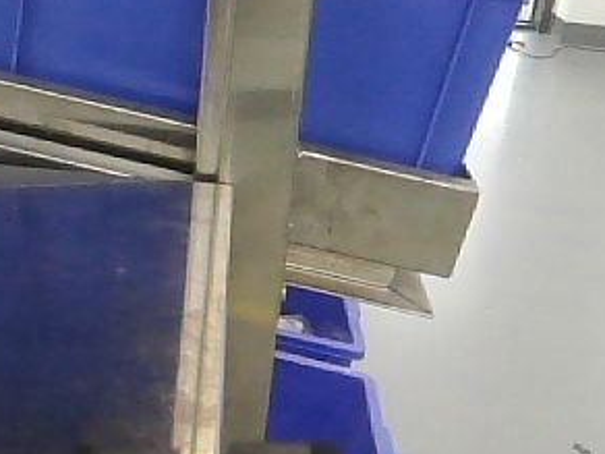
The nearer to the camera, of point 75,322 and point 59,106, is point 75,322.
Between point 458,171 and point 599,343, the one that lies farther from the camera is point 599,343.
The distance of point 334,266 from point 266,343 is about 7.4 centimetres.
